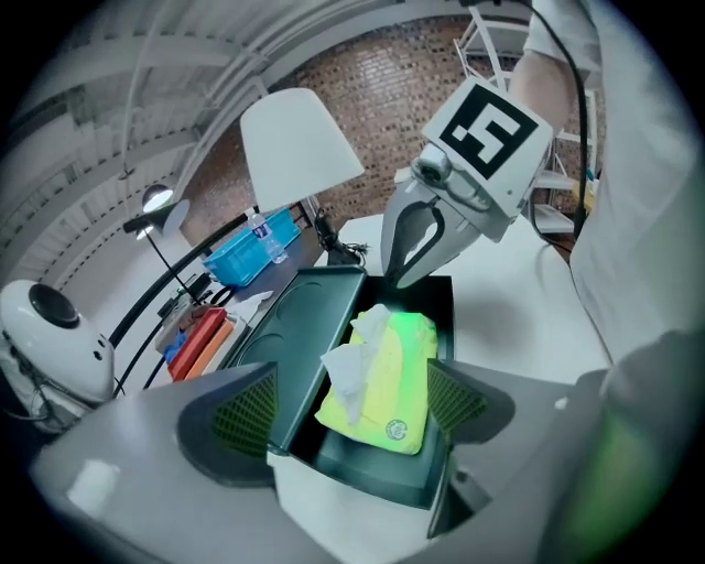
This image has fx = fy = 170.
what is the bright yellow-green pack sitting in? it's sitting in a dark green box with its lid open.
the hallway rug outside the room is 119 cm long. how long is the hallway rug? the hallway rug is 119 cm long.
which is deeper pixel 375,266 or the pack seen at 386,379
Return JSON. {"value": "pixel 375,266"}
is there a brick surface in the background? yes, there's brick in the background.
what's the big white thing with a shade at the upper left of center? a table lamp
